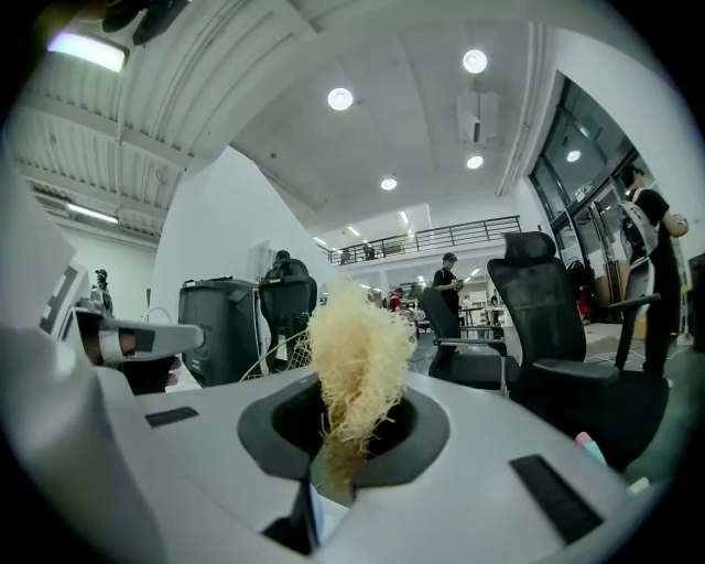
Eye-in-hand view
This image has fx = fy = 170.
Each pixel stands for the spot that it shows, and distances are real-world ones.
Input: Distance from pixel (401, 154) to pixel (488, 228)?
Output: About 3.520 meters apart.
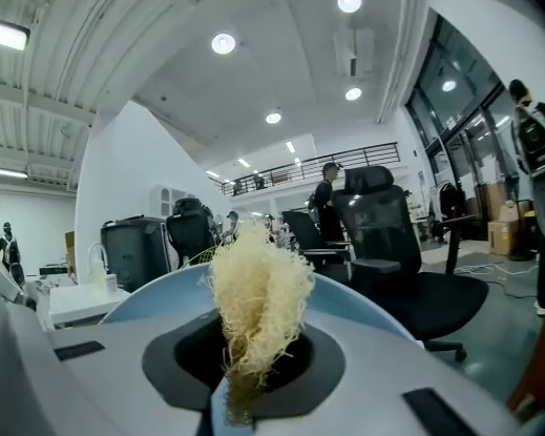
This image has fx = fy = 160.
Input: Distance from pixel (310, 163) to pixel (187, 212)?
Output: About 5.470 meters apart.
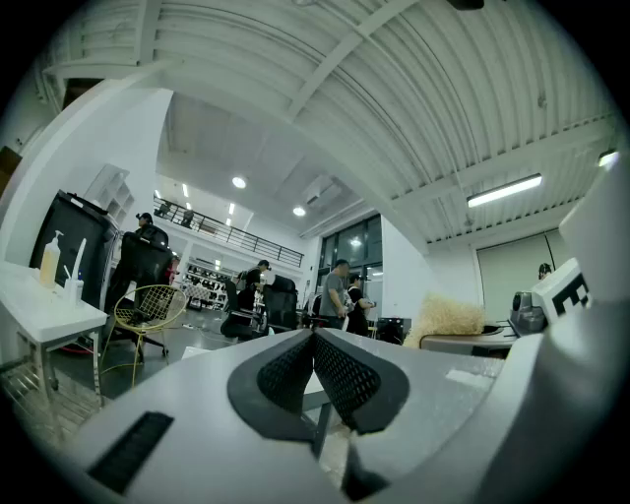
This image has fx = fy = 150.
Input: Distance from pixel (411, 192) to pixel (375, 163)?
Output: About 0.728 meters apart.
